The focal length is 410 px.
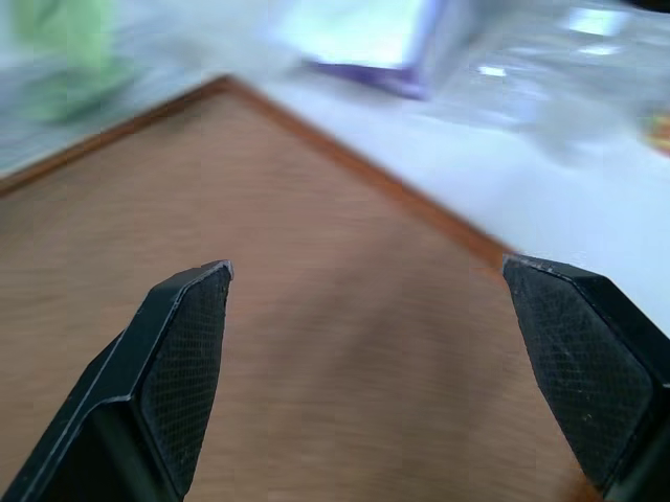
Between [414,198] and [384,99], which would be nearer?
[414,198]

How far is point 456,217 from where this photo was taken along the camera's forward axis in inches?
10.09

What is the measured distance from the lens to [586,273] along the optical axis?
7.7 centimetres

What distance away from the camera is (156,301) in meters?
0.071

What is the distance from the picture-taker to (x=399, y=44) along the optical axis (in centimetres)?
30.3

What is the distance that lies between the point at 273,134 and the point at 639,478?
303 millimetres

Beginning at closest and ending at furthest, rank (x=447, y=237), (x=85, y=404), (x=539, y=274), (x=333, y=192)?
(x=85, y=404) < (x=539, y=274) < (x=447, y=237) < (x=333, y=192)

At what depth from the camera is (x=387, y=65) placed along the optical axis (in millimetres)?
302

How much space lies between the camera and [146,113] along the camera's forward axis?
339 mm

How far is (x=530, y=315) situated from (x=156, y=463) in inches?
3.08

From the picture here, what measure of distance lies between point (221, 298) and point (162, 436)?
0.132 ft

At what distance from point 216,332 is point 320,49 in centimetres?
30.3

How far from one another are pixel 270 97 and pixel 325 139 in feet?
0.328

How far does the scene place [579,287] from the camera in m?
0.073

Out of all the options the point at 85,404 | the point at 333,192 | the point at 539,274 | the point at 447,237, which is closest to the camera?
the point at 85,404

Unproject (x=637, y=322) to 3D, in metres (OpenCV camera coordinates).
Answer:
(0.049, 0.012, 0.065)

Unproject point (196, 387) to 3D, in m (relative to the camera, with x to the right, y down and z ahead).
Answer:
(-0.024, 0.025, 0.075)

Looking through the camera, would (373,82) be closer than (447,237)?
No

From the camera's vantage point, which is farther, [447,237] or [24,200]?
[24,200]

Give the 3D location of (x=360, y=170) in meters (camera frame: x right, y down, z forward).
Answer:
(0.022, -0.056, 0.288)

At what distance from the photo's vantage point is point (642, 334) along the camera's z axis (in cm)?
6.3

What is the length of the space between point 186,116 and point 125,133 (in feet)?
0.165

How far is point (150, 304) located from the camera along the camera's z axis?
7.1 centimetres
